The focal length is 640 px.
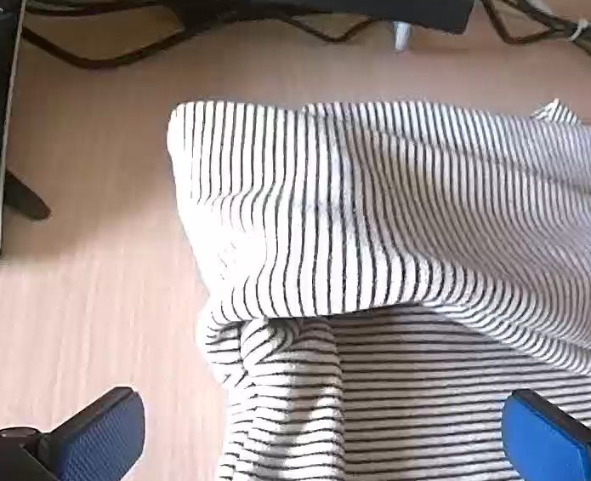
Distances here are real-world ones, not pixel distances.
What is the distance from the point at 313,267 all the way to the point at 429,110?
0.129 metres

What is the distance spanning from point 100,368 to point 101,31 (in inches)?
8.41

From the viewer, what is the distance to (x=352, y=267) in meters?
0.198

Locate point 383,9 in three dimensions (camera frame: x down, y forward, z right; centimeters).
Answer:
(-8.9, 23.8, 3.4)

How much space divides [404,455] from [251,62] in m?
0.236

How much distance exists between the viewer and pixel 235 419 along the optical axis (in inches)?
8.27

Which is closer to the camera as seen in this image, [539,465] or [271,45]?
[539,465]

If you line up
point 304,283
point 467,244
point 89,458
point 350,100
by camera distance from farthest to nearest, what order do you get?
point 350,100 → point 467,244 → point 304,283 → point 89,458

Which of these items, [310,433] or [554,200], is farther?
[554,200]

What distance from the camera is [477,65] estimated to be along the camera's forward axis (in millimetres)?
401

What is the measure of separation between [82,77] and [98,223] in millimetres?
104

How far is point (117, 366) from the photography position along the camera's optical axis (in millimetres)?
217

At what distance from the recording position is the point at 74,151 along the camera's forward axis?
0.924 feet

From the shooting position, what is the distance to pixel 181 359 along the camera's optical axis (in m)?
0.224

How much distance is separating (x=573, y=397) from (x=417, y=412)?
67 mm

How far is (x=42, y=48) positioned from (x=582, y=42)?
0.383 meters

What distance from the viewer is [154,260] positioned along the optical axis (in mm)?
250

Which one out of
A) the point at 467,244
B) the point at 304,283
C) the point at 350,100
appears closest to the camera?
the point at 304,283

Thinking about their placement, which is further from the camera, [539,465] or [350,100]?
[350,100]

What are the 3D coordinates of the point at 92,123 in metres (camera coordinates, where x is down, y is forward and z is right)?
(-0.056, 0.297, -0.098)

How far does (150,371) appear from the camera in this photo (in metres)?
0.218

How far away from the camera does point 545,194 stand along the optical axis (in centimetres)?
25.9

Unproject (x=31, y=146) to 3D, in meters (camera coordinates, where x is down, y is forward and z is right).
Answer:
(-0.043, 0.279, -0.122)
